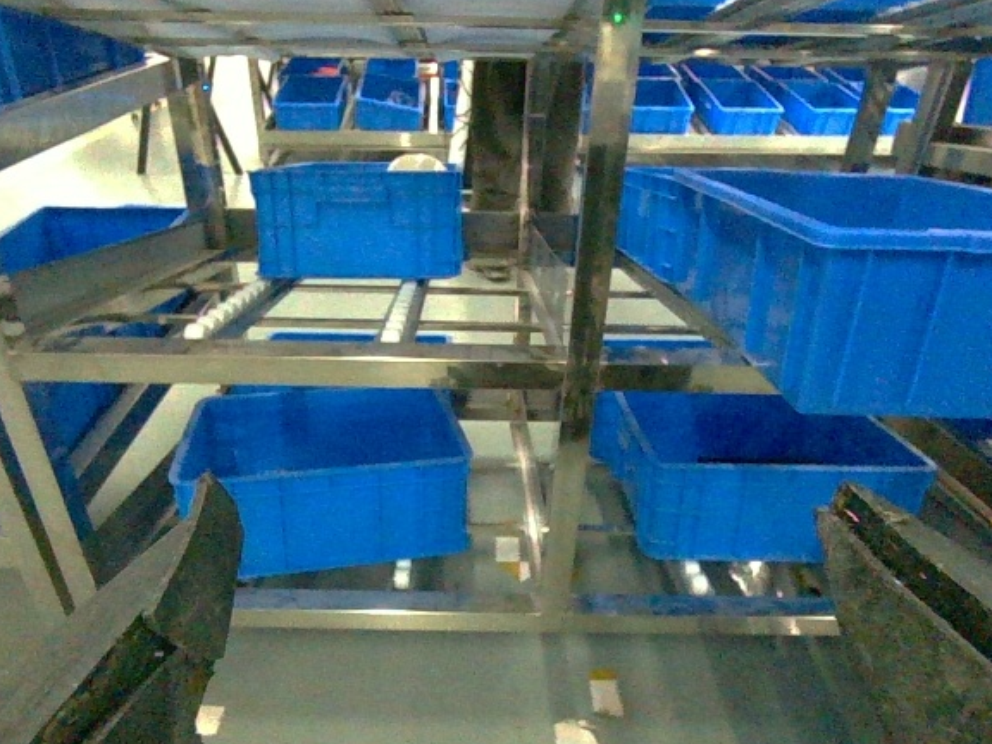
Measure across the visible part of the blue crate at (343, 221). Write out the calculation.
Physical size ≈ 30.4 cm
Edge pixels: (257, 221), (460, 221)
Size in the image = 460 − 257 = 203 px
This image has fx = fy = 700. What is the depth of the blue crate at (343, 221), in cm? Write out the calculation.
Distance = focal length × physical size / size in the image = 700 × 30.4 / 203 = 104.8 cm
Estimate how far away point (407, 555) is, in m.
1.056
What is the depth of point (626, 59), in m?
0.621
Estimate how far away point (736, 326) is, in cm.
79.5
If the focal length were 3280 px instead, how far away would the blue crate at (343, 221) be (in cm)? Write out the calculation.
Distance = focal length × physical size / size in the image = 3280 × 30.4 / 203 = 491.2 cm
